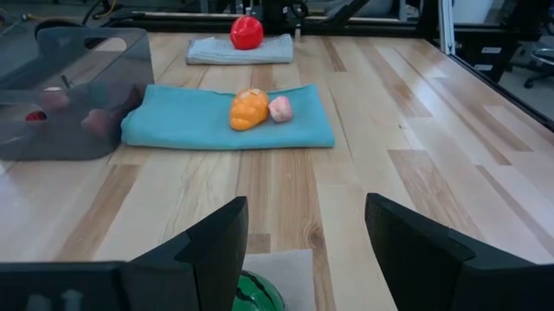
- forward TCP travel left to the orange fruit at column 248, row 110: 22.5 centimetres
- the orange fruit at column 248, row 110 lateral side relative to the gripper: left
